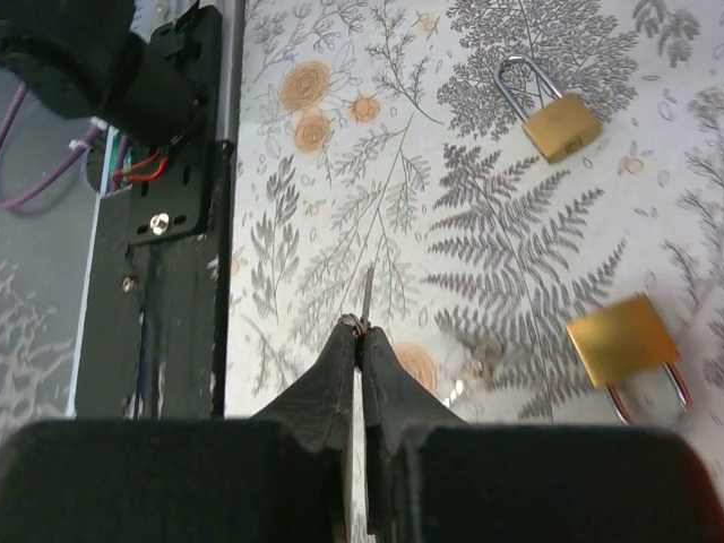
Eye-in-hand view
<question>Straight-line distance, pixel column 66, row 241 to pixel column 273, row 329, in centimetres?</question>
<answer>It comes to 22.1 centimetres.</answer>
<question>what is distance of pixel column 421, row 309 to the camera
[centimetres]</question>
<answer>It's roughly 26.4 centimetres from the lens.</answer>
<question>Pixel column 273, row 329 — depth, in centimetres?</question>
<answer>The depth is 29.8 centimetres.</answer>
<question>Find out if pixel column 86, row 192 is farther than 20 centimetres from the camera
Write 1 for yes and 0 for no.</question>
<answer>1</answer>
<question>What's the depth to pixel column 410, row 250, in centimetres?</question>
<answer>Somewhere near 27.7 centimetres.</answer>
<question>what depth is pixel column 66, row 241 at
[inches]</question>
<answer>Depth: 15.6 inches.</answer>
